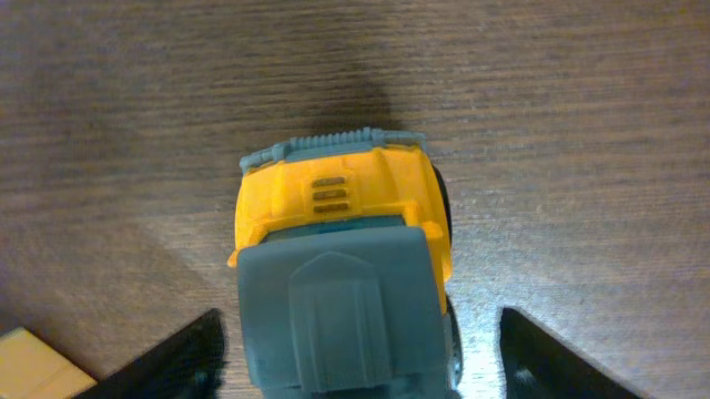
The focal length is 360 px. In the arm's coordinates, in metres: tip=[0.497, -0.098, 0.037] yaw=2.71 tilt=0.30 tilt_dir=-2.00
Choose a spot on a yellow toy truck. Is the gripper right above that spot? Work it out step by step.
Yellow toy truck: pixel (341, 256)
Spot straight below the gripper: (351, 330)
Offset right in the image ~ -0.001 m
Offset up in the image ~ 0.027 m
Image right, in the arm's axes = (cos(yaw), sin(yaw)) = (cos(2.71), sin(2.71)) = (-0.908, 0.418)
Image up, in the arm's axes = (-sin(yaw), cos(yaw)) = (-0.418, -0.908)
Move = offset right * image right + offset up * image up = -0.001 * (-0.908, 0.418) + 0.027 * (-0.418, -0.908) = (-0.010, -0.025) m
New position = tip + move = (0.497, -0.098) + (-0.010, -0.025) = (0.487, -0.123) m
Distance to move = sqrt((-0.010)**2 + (-0.025)**2) = 0.027 m
Lined up (within 0.02 m)? 0.027 >= 0.02, so no
